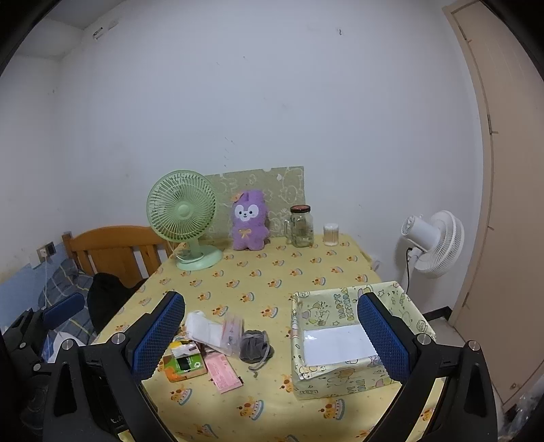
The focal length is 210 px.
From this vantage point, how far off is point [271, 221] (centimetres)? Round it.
Looks like 86 centimetres.
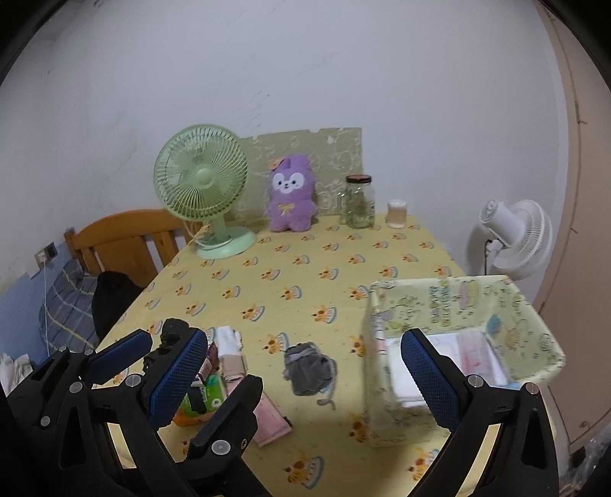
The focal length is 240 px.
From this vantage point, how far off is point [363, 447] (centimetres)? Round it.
Looks like 18 centimetres.
